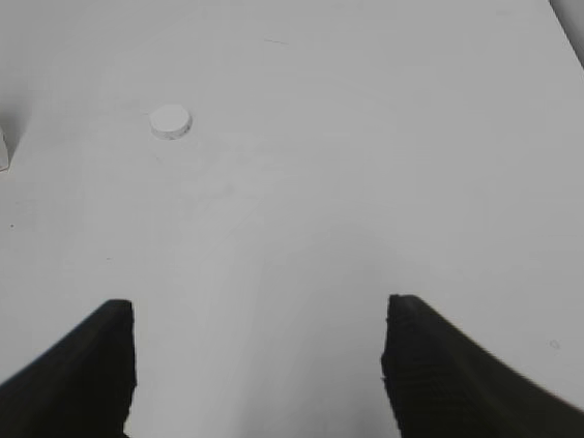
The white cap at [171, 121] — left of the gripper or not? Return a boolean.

True

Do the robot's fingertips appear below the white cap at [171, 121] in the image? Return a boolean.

True.

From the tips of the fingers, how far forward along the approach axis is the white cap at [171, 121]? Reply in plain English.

Around 0.396 m to go.

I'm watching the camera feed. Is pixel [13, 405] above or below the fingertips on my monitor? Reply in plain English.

In the picture, pixel [13, 405] is below the fingertips.

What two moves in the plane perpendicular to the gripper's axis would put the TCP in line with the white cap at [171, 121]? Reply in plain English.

It's 0.080 m to the left and 0.036 m down.

